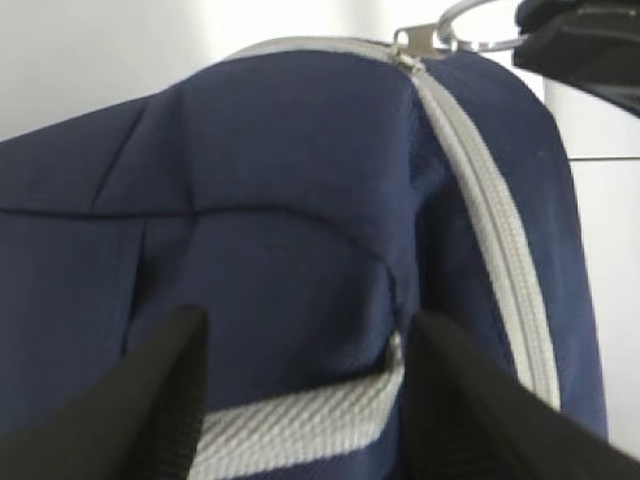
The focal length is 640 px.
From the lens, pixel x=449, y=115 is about 0.152 m away.
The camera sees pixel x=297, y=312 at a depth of 0.134 m.
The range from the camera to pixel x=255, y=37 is 0.385 m.
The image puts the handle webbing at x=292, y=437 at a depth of 0.126 m.
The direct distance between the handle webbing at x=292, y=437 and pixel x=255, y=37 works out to 0.307 m.
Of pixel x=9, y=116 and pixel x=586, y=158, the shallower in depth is pixel x=9, y=116.
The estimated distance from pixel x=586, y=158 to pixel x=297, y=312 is 0.708 m.
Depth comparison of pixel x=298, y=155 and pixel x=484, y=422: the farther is pixel x=298, y=155.
